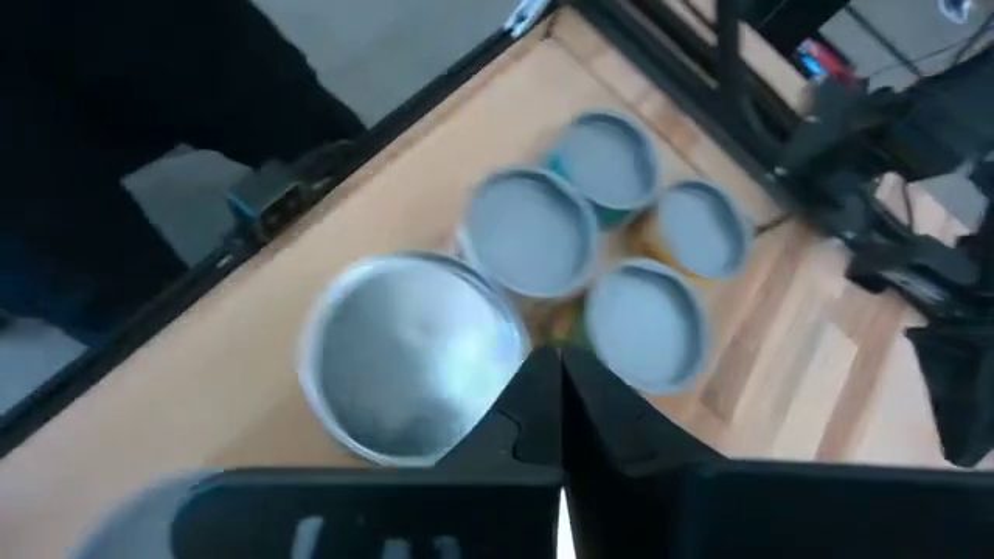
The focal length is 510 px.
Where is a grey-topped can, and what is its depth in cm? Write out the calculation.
Pixel: (601, 156)
Opposite edges: (572, 121), (648, 205)
Apparent size = √((648 - 572)² + (205 - 121)²) = 113 px
True size ≈ 6.4 cm
Depth = focal length · true size / apparent size = 510 · 6.4 / 113 = 28.9 cm
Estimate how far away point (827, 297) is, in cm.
54.0
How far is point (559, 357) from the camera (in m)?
0.10
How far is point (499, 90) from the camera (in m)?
0.48
